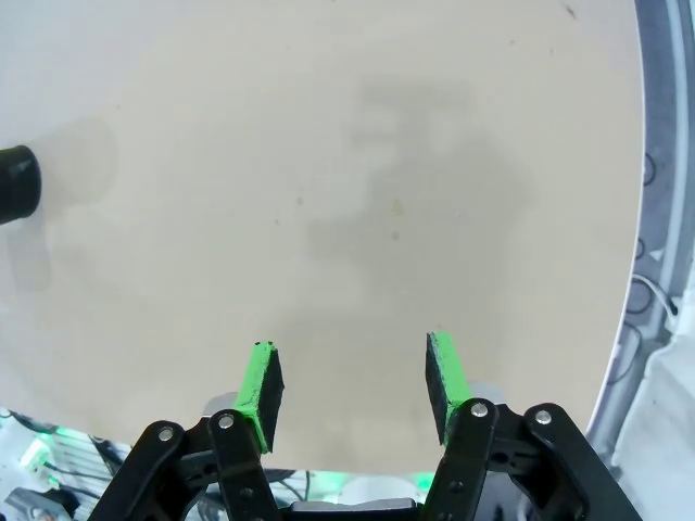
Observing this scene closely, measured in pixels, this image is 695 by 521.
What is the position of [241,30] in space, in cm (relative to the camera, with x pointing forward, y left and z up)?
(26.5, 8.5, 18.8)

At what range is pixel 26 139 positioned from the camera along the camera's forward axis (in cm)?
29.9

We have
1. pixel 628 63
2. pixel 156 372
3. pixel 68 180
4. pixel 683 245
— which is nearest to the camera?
pixel 628 63

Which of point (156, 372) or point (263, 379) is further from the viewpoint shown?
point (156, 372)

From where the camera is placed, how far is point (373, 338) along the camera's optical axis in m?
0.342

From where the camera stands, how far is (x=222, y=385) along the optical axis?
370 mm

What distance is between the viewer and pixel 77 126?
0.294 metres

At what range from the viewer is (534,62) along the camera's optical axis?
0.257 metres

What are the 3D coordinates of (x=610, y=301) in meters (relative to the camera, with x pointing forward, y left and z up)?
(0.319, -0.253, -0.032)

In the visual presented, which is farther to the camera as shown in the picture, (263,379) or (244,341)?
(244,341)

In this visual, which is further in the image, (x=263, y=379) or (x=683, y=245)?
(x=683, y=245)

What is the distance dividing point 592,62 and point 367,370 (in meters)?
0.340

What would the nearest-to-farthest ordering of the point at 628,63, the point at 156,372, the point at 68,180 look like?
the point at 628,63 → the point at 68,180 → the point at 156,372

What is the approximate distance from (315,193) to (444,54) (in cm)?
14.9

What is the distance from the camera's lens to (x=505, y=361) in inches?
13.52

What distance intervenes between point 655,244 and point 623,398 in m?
0.658

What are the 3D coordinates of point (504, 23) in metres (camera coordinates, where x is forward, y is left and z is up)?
(0.249, -0.123, 0.192)

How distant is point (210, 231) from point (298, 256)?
0.079m

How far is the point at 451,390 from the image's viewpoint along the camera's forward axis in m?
0.107

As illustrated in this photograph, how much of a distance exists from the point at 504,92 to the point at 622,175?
0.132 meters

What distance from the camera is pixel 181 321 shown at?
349 mm

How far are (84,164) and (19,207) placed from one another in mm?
90

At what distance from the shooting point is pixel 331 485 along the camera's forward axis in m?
0.573
